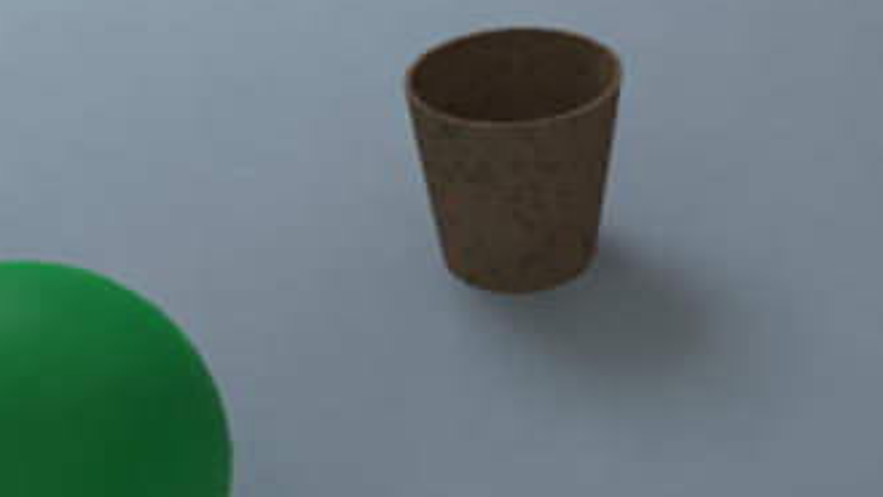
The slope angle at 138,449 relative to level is 63 degrees.
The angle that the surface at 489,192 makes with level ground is 83 degrees.
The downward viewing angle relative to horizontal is 33 degrees.
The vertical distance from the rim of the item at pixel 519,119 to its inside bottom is 4.0 centimeters.
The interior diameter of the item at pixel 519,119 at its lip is 4.3 centimeters.
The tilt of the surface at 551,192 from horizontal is 83 degrees.
